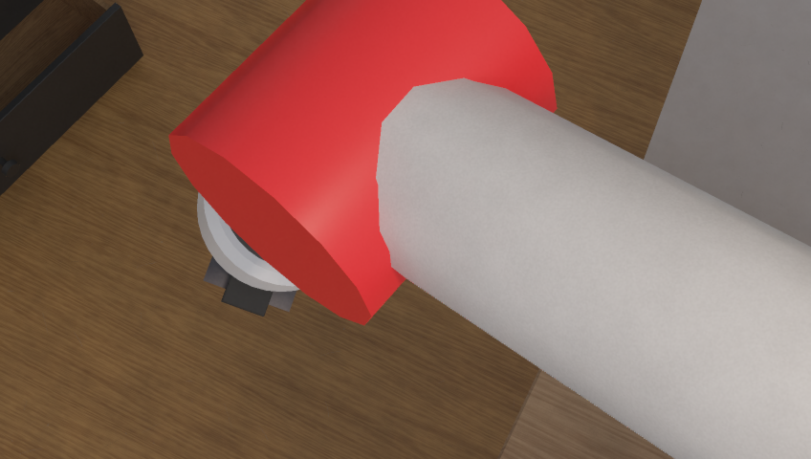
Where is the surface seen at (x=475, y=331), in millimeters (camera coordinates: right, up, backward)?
(100, -145, -1638)

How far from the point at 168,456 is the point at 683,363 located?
4.600ft

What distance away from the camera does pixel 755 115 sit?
105.5 cm

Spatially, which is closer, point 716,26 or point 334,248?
point 334,248

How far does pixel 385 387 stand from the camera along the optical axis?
1611 millimetres

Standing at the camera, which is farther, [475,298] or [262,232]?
[262,232]

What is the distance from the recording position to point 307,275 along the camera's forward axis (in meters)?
0.360

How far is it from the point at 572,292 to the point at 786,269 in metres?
0.051

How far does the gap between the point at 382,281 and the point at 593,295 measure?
75 millimetres

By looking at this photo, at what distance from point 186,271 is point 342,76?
55.14 inches

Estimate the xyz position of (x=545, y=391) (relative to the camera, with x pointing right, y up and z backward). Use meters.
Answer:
(0.096, -0.111, -0.785)

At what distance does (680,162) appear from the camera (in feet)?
3.915

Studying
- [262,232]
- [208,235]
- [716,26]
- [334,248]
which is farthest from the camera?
[716,26]

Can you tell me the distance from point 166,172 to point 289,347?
342 mm

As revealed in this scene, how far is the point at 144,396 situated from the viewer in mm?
1617

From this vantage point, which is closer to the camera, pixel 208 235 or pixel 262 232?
pixel 262 232

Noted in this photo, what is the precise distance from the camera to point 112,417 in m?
1.607

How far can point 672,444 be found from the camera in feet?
0.917

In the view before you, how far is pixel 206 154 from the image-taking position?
0.328 meters

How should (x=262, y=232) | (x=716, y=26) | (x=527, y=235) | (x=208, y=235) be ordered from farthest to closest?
(x=716, y=26) > (x=208, y=235) > (x=262, y=232) > (x=527, y=235)

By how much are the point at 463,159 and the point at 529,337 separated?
51 millimetres

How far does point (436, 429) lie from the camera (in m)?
1.586

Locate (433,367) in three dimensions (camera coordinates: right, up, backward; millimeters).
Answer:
(40, -195, -1620)
